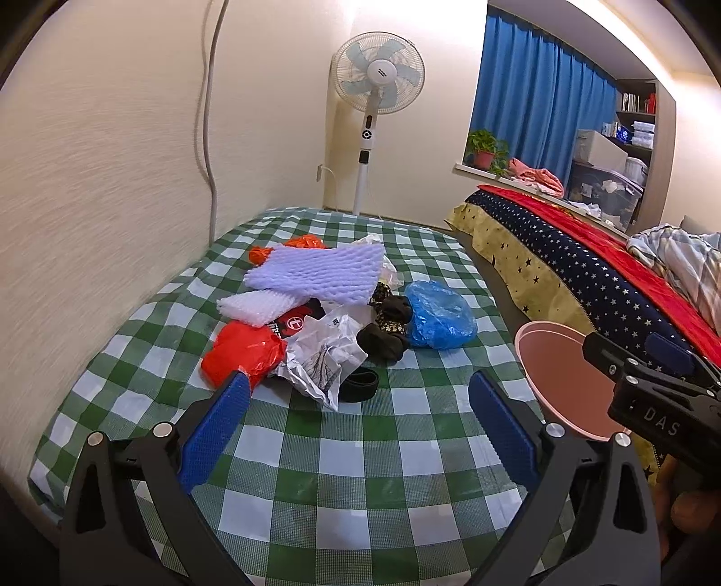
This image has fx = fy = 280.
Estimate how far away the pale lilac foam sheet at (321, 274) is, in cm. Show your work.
Actual size ≈ 14.6 cm
Endpoints: (244, 277), (379, 273)
Apparent size = √((379 − 244)² + (277 − 273)²) = 135 px
Depth = focal length × actual size / apparent size = 280 × 14.6 / 135 = 30.3 cm
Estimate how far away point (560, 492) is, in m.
0.039
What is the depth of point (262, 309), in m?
0.241
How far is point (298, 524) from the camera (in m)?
0.125
